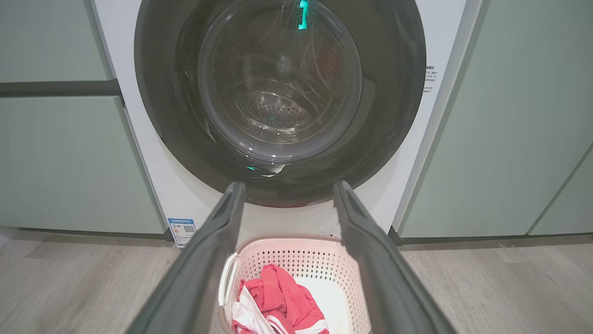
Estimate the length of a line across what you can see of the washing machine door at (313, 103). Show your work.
True span ≈ 47.9 cm
Opposite edges: (143, 103), (419, 103)
Apparent span = 419 - 143 = 276 px
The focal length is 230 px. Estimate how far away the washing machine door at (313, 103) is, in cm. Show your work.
Depth = focal length * true span / apparent span = 230 * 47.9 / 276 = 39.9 cm
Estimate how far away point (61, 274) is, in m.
0.610
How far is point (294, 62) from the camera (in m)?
0.420
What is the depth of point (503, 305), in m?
0.558
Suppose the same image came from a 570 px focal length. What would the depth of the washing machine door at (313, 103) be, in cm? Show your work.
Depth = focal length * true span / apparent span = 570 * 47.9 / 276 = 98.9 cm
